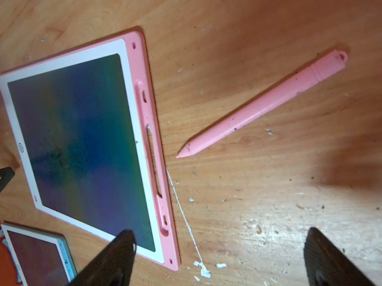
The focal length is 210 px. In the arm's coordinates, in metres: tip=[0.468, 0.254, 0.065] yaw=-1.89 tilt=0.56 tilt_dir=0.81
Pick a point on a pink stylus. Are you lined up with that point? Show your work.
Pink stylus: at (263, 103)
Spot straight below the gripper: (257, 194)
Offset right in the picture: about 0.002 m
Offset up in the picture: about 0.055 m
Picture right, in the arm's axes = (cos(yaw), sin(yaw)) = (cos(-1.89), sin(-1.89)) = (-0.314, -0.949)
Picture up, in the arm's axes = (-sin(yaw), cos(yaw)) = (0.949, -0.314)
Move = offset right * picture right + offset up * picture up = 0.002 * (-0.314, -0.949) + 0.055 * (0.949, -0.314) = (0.052, -0.019) m
New position = tip + move = (0.468, 0.254) + (0.052, -0.019) = (0.520, 0.235) m
Length of the move = sqrt(0.052^2 + (-0.019)^2) = 0.055 m
Lined up (within 0.02 m)? 0.055 >= 0.02, so no
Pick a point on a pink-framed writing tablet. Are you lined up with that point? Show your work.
Pink-framed writing tablet: at (76, 134)
Spot straight below the gripper: (257, 194)
Offset right in the picture: about -0.205 m
Offset up in the picture: about 0.009 m
Picture right, in the arm's axes = (cos(yaw), sin(yaw)) = (cos(-1.89), sin(-1.89)) = (-0.314, -0.949)
Picture up, in the arm's axes = (-sin(yaw), cos(yaw)) = (0.949, -0.314)
Move = offset right * picture right + offset up * picture up = -0.205 * (-0.314, -0.949) + 0.009 * (0.949, -0.314) = (0.073, 0.192) m
New position = tip + move = (0.468, 0.254) + (0.073, 0.192) = (0.541, 0.446) m
Length of the move = sqrt(0.073^2 + 0.192^2) = 0.205 m
Lined up (within 0.02 m)? 0.205 >= 0.02, so no
